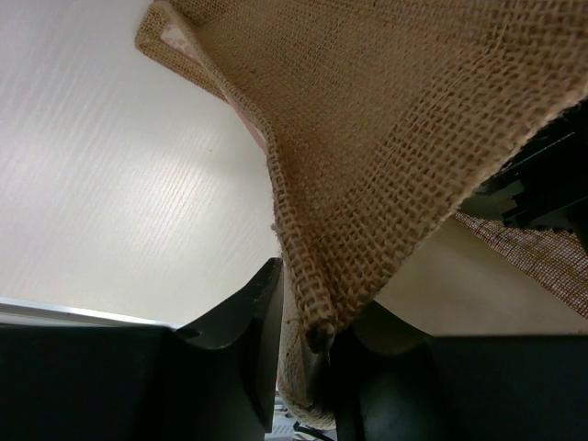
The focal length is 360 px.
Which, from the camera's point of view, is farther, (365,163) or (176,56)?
(176,56)

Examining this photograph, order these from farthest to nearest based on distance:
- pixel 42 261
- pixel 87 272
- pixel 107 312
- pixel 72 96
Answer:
1. pixel 107 312
2. pixel 87 272
3. pixel 42 261
4. pixel 72 96

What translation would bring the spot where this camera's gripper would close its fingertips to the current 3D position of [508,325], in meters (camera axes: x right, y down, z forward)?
(0.129, 0.046, 0.071)

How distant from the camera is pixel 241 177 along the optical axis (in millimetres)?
318

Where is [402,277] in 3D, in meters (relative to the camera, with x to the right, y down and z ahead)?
(0.065, 0.035, 0.223)

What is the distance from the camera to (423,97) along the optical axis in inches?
3.62

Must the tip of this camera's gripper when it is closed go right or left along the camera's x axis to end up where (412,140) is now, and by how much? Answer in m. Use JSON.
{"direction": "right", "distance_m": 0.027}

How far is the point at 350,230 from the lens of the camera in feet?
0.292

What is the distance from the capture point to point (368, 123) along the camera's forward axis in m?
0.101

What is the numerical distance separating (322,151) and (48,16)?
209 millimetres

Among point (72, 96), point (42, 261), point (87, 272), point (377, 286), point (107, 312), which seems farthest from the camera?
point (107, 312)

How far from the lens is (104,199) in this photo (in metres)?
0.270

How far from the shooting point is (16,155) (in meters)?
0.230

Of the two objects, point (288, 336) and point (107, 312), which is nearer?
point (288, 336)

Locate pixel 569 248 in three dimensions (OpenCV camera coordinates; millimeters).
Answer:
(217, 22, 284)

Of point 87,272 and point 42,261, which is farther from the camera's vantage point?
point 87,272

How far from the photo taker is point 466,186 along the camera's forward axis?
0.249 feet

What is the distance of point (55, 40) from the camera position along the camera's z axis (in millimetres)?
214

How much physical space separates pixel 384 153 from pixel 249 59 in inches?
3.85

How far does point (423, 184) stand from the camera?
82mm

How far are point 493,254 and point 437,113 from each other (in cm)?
26.5

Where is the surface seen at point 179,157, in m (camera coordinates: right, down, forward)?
(-0.094, -0.050, 0.284)

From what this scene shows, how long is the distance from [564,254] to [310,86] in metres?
0.274

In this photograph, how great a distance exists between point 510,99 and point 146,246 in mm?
291

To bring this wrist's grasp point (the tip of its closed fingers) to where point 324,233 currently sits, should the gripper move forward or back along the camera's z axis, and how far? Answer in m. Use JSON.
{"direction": "back", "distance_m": 0.057}

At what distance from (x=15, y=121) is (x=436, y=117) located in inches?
9.97

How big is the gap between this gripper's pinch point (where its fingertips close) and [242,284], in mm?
237
